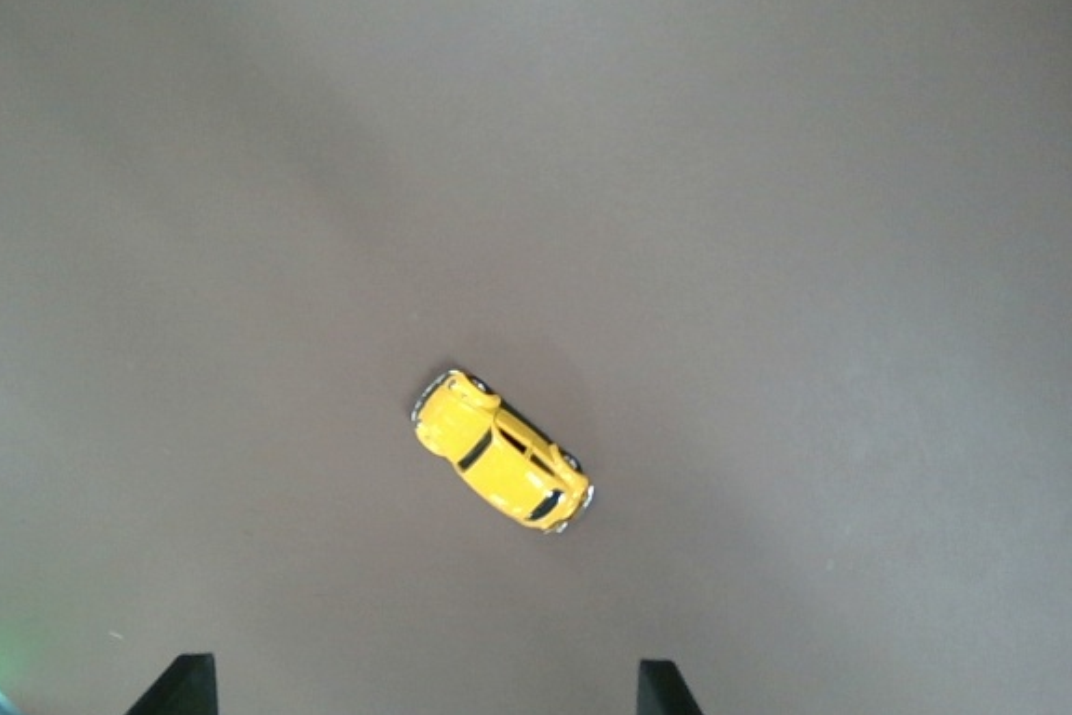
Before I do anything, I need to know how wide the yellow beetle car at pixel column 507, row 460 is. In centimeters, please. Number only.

5.0

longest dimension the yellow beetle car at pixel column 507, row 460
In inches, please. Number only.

4.4

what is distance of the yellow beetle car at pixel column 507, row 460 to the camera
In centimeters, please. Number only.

38.8

